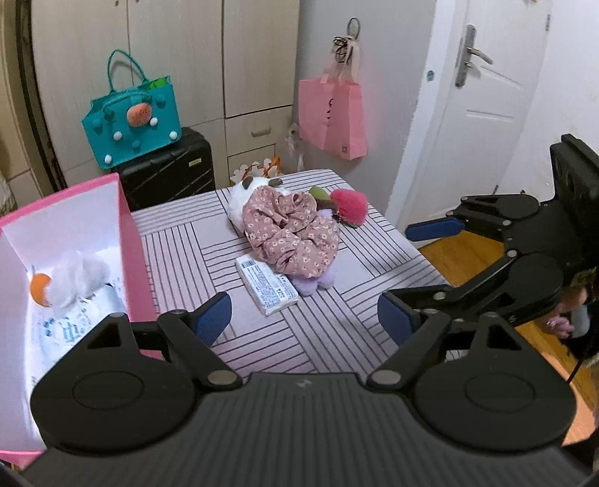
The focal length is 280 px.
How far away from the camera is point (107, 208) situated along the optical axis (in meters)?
0.28

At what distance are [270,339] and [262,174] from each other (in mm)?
1051

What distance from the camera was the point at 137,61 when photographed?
677 millimetres

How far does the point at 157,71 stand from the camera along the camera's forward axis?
2.440ft

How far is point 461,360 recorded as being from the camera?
5.8cm

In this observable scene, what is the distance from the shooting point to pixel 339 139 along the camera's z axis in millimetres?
901

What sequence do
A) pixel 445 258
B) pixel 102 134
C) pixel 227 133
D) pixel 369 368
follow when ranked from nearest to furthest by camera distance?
1. pixel 369 368
2. pixel 102 134
3. pixel 227 133
4. pixel 445 258

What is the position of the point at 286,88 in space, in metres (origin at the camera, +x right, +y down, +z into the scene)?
(-0.068, -0.627, 1.114)

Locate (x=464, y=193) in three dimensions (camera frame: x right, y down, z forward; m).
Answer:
(0.770, -0.179, 1.153)

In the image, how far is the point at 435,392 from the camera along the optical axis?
47 millimetres

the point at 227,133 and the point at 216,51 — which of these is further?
the point at 227,133

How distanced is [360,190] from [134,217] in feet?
2.69

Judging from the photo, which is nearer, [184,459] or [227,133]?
[184,459]

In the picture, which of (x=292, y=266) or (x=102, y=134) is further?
(x=102, y=134)

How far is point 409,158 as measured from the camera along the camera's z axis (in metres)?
0.81

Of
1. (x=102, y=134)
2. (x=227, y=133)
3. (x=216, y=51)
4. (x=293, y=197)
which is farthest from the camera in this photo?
(x=227, y=133)

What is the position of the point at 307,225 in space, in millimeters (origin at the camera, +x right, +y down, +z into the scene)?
(7, -7, 301)

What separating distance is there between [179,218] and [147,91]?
52.1cm

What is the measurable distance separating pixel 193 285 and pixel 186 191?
66.6 cm

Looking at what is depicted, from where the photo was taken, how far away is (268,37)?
0.90m

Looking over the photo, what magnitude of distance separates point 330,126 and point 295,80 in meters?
0.38

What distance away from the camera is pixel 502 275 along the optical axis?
14.7 centimetres

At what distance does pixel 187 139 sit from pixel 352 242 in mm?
713
